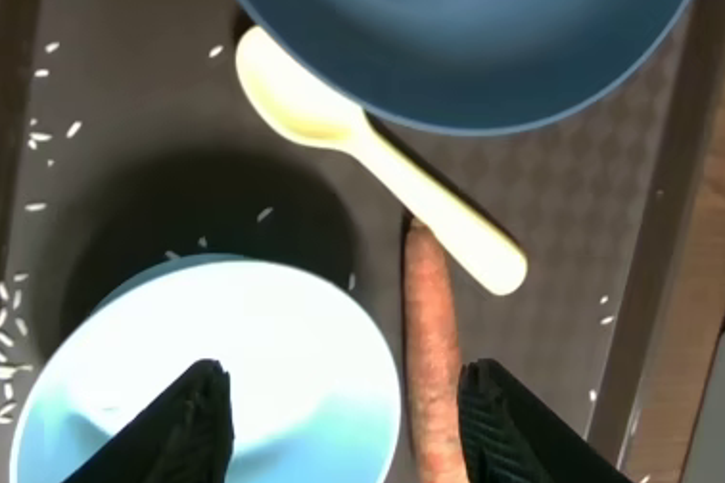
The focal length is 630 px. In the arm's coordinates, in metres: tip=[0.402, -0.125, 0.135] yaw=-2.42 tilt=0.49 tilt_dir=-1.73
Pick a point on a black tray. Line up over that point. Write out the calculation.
Black tray: pixel (171, 171)
Going straight down, the gripper lands at: (190, 209)
Error right in the image ~ -0.005 m
Error up in the image ~ 0.014 m
Image right, in the arm's axes = (cos(yaw), sin(yaw)) = (cos(-2.42), sin(-2.42)) = (-0.751, -0.661)
Image up, in the arm's axes = (-sin(yaw), cos(yaw)) = (0.661, -0.751)
Move = error right * image right + error up * image up = -0.005 * (-0.751, -0.661) + 0.014 * (0.661, -0.751) = (0.013, -0.007) m
Goal = tip + move = (0.402, -0.125) + (0.013, -0.007) = (0.415, -0.132) m
Distance to move = sqrt(0.013**2 + (-0.007)**2) = 0.015 m
Lined up before the move (within 0.02 m)? 0.015 < 0.02, so yes
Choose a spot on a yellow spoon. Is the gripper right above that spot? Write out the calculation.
Yellow spoon: pixel (307, 112)
Going straight down, the gripper lands at: (190, 209)
Error right in the image ~ 0.041 m
Error up in the image ~ 0.035 m
Image right, in the arm's axes = (cos(yaw), sin(yaw)) = (cos(-2.42), sin(-2.42)) = (-0.751, -0.661)
Image up, in the arm's axes = (-sin(yaw), cos(yaw)) = (0.661, -0.751)
Move = error right * image right + error up * image up = 0.041 * (-0.751, -0.661) + 0.035 * (0.661, -0.751) = (-0.008, -0.053) m
Goal = tip + move = (0.402, -0.125) + (-0.008, -0.053) = (0.394, -0.178) m
Distance to move = sqrt((-0.008)**2 + (-0.053)**2) = 0.054 m
Lined up (within 0.02 m)? 0.054 >= 0.02, so no
